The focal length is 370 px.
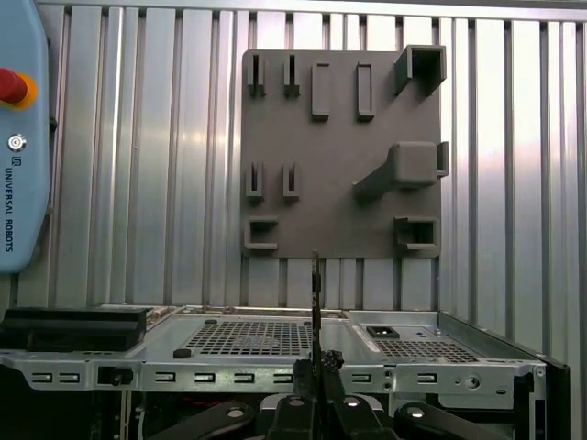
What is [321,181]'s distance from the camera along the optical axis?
0.37 m

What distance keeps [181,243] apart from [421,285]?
0.824 feet

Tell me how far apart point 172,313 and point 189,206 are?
11.0 cm

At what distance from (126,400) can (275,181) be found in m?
0.26

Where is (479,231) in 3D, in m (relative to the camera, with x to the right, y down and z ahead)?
(0.195, 0.007, 0.378)

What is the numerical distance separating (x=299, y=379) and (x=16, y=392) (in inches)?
6.97

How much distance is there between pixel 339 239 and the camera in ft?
1.22

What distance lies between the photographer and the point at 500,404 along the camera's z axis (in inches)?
8.15

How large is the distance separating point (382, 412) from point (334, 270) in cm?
26.4

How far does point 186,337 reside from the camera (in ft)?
0.83

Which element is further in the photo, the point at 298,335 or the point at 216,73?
the point at 216,73

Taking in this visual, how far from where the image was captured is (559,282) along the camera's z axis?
377mm

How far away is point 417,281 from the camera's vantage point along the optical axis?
375mm

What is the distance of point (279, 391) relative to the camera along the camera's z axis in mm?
203

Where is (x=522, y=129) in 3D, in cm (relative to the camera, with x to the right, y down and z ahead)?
(24.6, -10.2, 38.4)

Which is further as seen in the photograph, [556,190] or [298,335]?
[556,190]

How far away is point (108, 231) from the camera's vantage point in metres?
0.37

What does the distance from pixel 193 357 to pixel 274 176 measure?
20.6 centimetres

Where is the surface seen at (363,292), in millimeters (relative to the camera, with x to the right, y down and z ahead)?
(73, 70, 374)

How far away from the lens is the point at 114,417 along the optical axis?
347 mm
